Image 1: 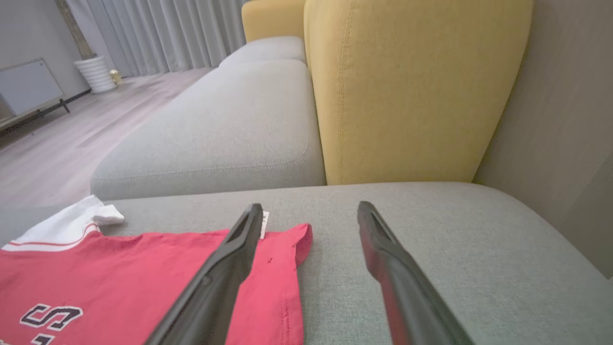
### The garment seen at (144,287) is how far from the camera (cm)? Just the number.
23.6

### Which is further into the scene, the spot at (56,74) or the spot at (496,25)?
spot at (56,74)

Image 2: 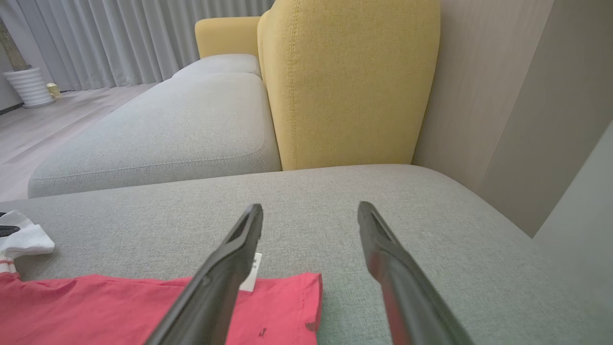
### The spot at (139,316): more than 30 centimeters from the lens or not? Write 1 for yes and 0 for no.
0

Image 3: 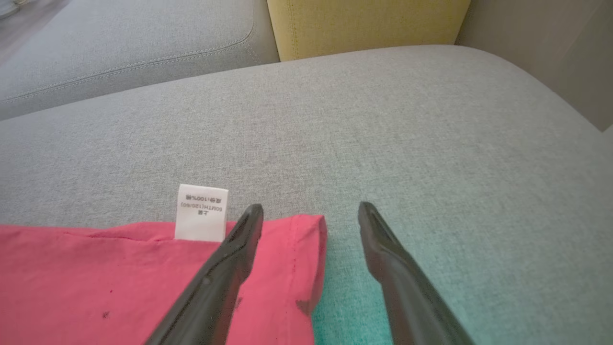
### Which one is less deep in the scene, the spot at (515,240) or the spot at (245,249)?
spot at (245,249)

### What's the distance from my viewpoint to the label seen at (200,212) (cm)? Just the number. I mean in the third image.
12.6

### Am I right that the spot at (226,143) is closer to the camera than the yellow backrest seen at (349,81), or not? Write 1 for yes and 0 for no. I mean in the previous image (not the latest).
0

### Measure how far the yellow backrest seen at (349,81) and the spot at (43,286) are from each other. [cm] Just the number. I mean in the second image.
46.8

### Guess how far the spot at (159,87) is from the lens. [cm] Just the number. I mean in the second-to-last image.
102.6

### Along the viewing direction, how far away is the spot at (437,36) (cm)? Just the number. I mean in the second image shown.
41.0

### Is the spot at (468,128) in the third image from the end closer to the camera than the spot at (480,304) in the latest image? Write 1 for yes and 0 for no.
0

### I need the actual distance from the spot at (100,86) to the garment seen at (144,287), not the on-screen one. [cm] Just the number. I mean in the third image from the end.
358.9

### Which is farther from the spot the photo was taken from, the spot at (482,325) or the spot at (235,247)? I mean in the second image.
spot at (482,325)

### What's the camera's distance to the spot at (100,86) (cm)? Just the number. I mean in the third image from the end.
267.9

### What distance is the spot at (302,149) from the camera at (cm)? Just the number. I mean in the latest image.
17.9

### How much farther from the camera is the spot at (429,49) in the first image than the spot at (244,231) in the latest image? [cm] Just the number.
23.3

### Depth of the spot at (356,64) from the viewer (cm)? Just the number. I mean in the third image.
26.0

